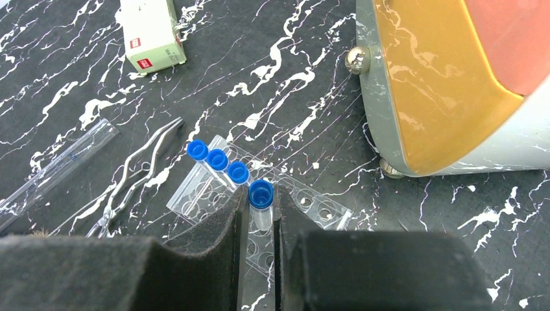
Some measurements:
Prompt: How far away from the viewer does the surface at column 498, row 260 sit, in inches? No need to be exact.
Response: 9 in

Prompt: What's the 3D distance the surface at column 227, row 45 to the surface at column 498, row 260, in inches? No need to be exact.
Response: 13 in

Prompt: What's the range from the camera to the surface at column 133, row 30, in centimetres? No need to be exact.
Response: 31 cm

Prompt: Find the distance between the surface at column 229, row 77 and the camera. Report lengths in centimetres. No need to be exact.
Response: 31 cm

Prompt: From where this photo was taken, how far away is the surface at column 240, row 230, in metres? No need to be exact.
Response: 0.10 m

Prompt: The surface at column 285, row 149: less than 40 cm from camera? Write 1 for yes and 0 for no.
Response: 1

